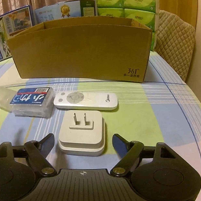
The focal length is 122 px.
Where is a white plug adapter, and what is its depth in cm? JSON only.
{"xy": [82, 134], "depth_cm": 12.8}
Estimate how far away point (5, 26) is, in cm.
35.4
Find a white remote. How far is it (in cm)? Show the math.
Location: (85, 100)
Endpoints: (54, 99), (118, 101)
Apparent span = sqrt((118 - 54)^2 + (101 - 99)^2) = 64 px
True span: about 11.5 cm
Depth = focal length * true span / apparent span = 122 * 11.5 / 64 = 21.9 cm
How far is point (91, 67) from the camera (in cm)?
25.6
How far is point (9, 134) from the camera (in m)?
0.186
